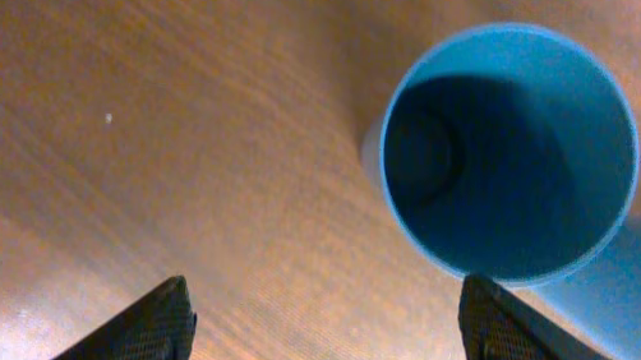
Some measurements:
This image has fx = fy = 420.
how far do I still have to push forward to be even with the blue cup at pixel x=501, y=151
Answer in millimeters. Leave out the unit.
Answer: 156
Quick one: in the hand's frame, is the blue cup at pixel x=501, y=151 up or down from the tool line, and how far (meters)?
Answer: down by 0.039
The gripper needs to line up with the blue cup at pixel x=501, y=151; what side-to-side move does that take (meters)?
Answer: right by 0.104
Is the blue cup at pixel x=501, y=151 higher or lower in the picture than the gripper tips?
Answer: higher
